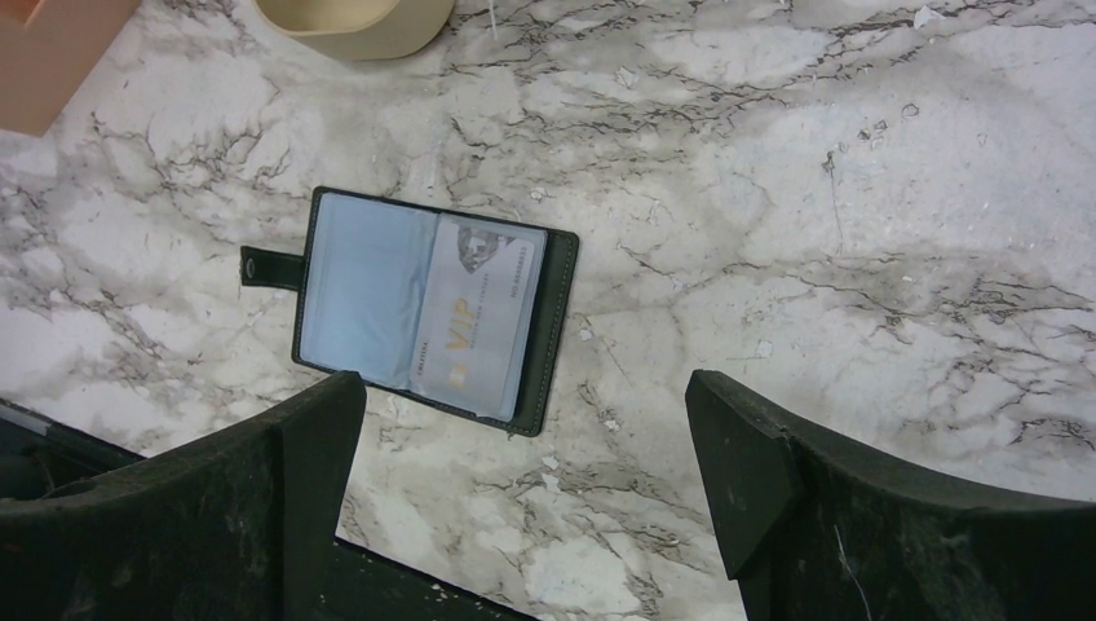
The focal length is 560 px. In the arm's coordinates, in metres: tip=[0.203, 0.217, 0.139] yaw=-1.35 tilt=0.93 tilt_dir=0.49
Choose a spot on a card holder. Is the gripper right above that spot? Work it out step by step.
Card holder: at (359, 281)
Where the gripper would land: (624, 353)
Gap right in the picture ≈ -0.142 m
Gap up in the picture ≈ 0.038 m
Picture right, in the arm's axes = (cos(yaw), sin(yaw)) = (cos(-1.35), sin(-1.35)) = (0.219, -0.976)
Picture up, in the arm's axes = (-sin(yaw), cos(yaw)) = (0.976, 0.219)
Move = gap right * picture right + gap up * picture up = -0.142 * (0.219, -0.976) + 0.038 * (0.976, 0.219) = (0.006, 0.147) m
Target = tip + move = (0.203, 0.217) + (0.006, 0.147) = (0.209, 0.364) m
Length of the move = sqrt(0.006^2 + 0.147^2) = 0.147 m
Lined up (within 0.02 m)? 0.147 >= 0.02, so no
